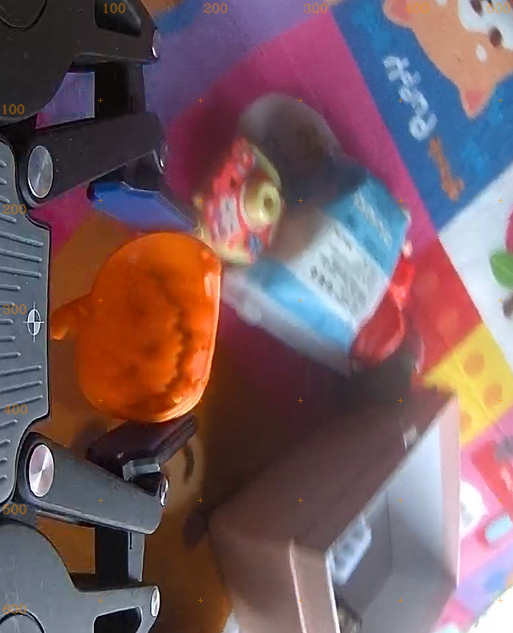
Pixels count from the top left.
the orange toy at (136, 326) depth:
122 millimeters
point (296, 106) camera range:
290 millimeters
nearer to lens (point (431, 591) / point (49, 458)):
Point (49, 458)
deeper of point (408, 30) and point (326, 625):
Point (408, 30)
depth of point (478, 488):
467 millimeters
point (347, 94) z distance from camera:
302 millimeters
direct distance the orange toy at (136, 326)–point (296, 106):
218 millimeters
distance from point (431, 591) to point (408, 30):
451 millimeters
